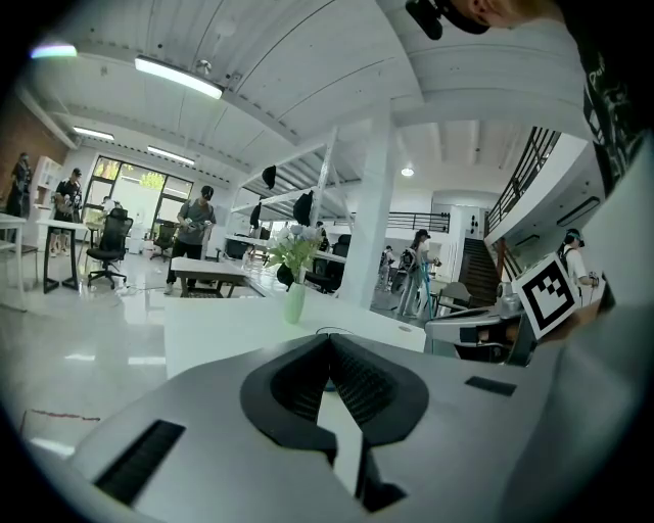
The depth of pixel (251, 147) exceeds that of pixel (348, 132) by 95 cm.
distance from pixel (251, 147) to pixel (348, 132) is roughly 243 cm
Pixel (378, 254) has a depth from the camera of 142 cm.
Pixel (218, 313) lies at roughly 43 cm from the camera.
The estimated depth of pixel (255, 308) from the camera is 55 cm.
